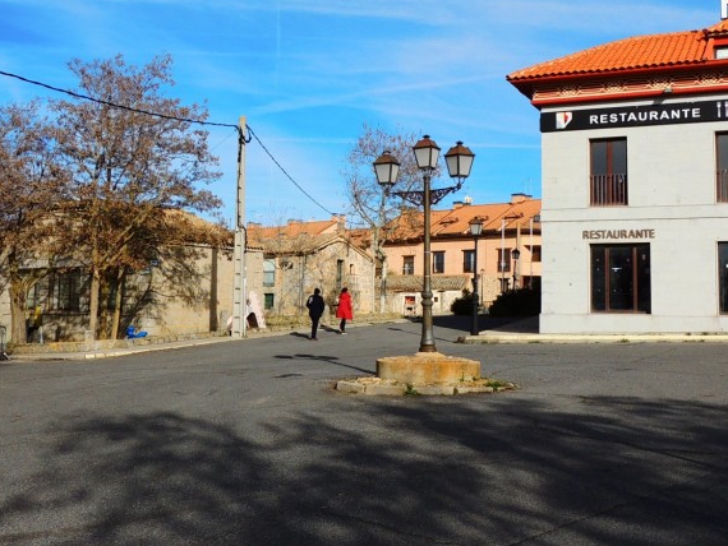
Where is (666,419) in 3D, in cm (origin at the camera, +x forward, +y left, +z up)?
(1048, -338, -163)

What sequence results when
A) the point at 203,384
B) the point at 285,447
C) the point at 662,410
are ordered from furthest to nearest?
the point at 203,384 → the point at 662,410 → the point at 285,447

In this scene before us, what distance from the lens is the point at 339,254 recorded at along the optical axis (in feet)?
170

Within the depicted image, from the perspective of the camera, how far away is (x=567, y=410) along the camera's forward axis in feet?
36.7

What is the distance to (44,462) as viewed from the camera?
8677 millimetres

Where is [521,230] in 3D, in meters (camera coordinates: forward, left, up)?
(65.92, -11.28, 3.09)

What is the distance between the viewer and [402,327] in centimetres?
3515

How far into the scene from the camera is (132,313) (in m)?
31.9

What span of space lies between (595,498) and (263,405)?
595 cm

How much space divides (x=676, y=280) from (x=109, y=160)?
16.9 m

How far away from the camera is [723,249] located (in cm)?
2525

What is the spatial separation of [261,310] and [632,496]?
2837 cm

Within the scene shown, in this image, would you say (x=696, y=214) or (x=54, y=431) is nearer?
(x=54, y=431)

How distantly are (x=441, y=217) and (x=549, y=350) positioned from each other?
51.3 m

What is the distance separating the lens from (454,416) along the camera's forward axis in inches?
431

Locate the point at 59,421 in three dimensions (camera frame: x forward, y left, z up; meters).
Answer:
(11.36, 3.72, -1.81)

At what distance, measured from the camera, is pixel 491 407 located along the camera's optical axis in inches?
455

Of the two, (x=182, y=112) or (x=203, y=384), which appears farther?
(x=182, y=112)

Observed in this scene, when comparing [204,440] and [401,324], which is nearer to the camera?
[204,440]

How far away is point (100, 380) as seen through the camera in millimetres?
16656

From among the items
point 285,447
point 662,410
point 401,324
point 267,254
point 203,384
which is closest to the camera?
point 285,447

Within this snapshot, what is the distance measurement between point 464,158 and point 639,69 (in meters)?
14.0

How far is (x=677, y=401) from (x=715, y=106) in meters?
15.9
